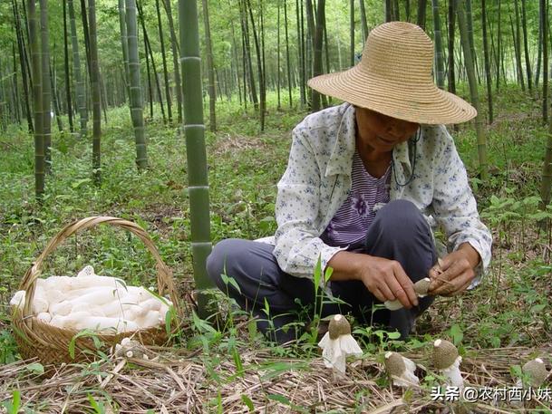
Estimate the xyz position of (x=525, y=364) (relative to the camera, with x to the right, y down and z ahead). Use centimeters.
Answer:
(61, 39, 142)

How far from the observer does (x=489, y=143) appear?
6044 mm

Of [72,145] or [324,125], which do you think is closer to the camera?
[324,125]

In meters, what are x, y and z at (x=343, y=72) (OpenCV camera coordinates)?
(0.24, -0.48, 2.08)

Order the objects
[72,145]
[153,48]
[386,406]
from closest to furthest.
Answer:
[386,406]
[72,145]
[153,48]

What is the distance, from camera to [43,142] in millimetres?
4820

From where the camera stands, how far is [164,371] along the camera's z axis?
1590 millimetres

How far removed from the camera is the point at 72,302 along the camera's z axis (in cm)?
208

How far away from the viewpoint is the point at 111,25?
52.2 feet

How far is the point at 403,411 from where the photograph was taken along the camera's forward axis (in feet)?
4.29

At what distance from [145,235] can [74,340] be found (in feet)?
1.97

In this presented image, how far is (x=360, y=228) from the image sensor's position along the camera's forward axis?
2.18m

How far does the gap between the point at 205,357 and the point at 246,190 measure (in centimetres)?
330

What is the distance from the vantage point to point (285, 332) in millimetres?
1981

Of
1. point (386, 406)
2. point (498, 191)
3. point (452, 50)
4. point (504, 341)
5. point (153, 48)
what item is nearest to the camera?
point (386, 406)

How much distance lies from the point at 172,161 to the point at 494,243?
170 inches

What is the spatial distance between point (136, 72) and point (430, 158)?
502cm

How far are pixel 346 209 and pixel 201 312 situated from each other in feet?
2.28

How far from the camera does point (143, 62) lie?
18.7 m

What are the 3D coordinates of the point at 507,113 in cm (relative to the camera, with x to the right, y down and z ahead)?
(383, -155, 960)

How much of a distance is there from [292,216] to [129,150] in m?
5.96

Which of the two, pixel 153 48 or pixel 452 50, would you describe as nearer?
pixel 452 50

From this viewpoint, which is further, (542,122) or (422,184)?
(542,122)
